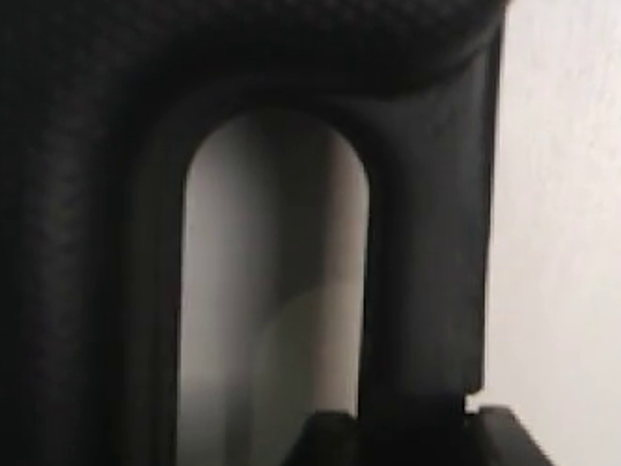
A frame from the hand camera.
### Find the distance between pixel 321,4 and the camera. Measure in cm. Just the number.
8.9

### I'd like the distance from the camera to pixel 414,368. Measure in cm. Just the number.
10.9

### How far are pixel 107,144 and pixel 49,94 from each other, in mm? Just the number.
7

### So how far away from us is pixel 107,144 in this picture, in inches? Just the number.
3.6

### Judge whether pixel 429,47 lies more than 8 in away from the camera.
No.

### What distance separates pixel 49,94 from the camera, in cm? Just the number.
9.0

